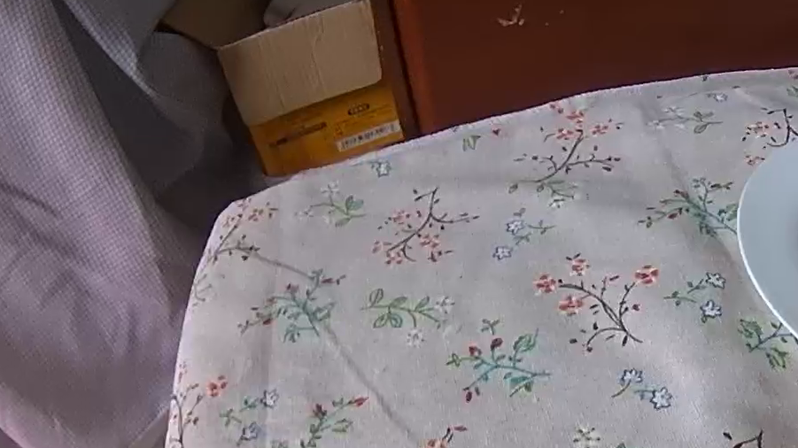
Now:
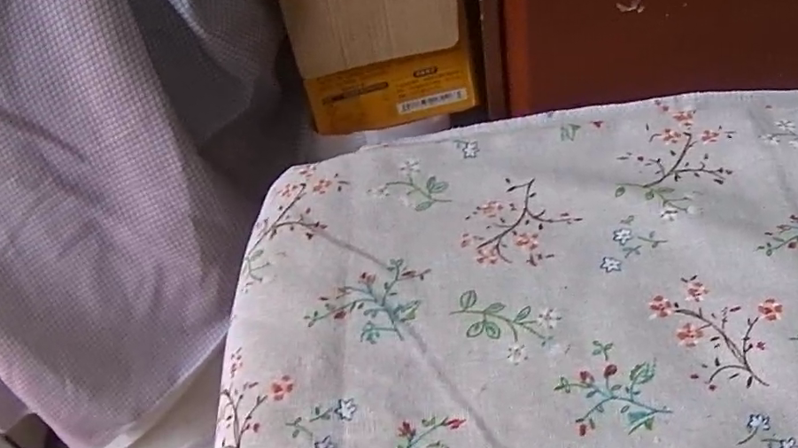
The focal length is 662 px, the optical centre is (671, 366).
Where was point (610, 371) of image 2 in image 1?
[496, 343]
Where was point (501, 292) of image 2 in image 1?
[405, 287]
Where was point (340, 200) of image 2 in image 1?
[271, 225]
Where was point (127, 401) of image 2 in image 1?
[112, 437]
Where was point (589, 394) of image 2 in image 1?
[476, 365]
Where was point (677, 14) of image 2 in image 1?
[557, 21]
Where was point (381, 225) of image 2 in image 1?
[305, 242]
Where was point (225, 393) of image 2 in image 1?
[173, 397]
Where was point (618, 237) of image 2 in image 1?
[511, 228]
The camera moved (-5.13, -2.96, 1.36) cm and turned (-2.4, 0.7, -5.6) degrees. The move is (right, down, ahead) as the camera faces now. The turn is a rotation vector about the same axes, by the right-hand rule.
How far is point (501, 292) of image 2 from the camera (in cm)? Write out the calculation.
Match in image 1: (405, 287)
Lens distortion: too large to triangulate
Depth: about 27.3 cm
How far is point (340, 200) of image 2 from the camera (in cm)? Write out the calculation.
Match in image 1: (271, 225)
Lens distortion: too large to triangulate
Depth: about 29.0 cm
